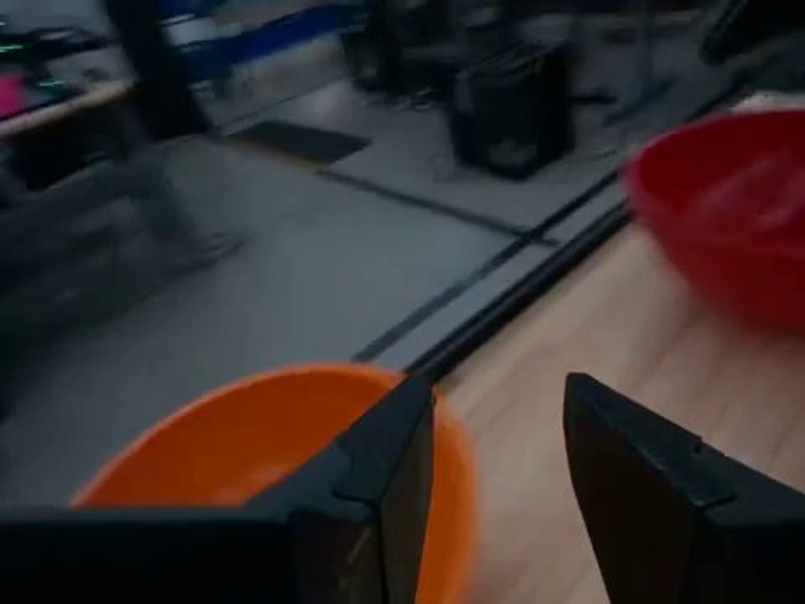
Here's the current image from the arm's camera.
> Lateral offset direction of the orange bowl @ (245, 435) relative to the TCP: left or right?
left
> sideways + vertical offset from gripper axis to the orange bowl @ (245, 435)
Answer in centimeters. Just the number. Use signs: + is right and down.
(-14.6, 13.7)
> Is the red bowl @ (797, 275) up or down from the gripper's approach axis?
down
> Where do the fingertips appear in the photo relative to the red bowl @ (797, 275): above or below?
below
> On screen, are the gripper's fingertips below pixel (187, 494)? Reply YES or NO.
NO
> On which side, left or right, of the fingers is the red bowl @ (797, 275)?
right
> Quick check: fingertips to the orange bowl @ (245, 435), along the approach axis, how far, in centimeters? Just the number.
19.6
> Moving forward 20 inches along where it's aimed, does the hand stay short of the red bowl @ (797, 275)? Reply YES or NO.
NO
